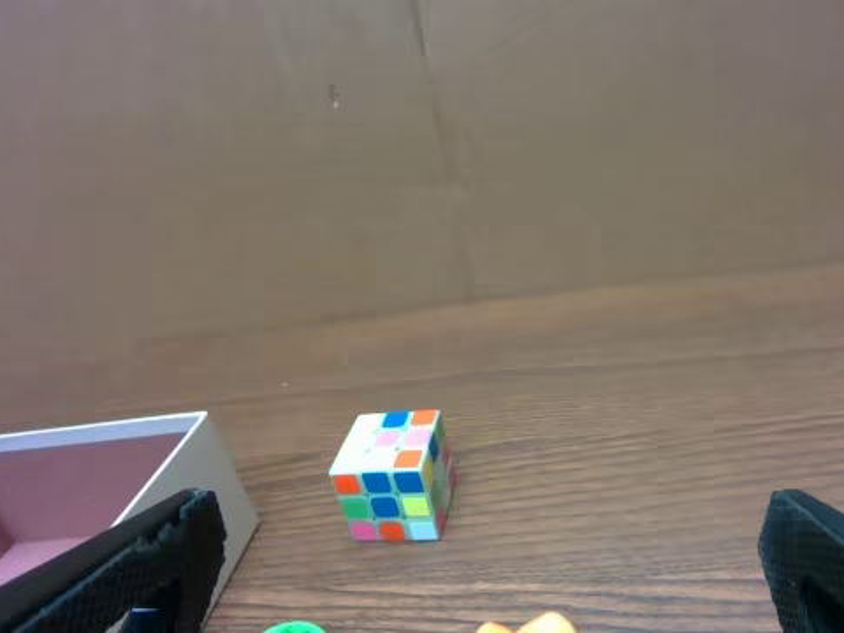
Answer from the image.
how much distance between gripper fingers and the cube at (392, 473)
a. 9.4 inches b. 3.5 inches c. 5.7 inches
a

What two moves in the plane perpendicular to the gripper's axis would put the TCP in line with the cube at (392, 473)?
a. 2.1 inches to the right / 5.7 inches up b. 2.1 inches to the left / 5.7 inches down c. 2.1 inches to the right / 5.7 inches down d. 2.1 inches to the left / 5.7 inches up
b

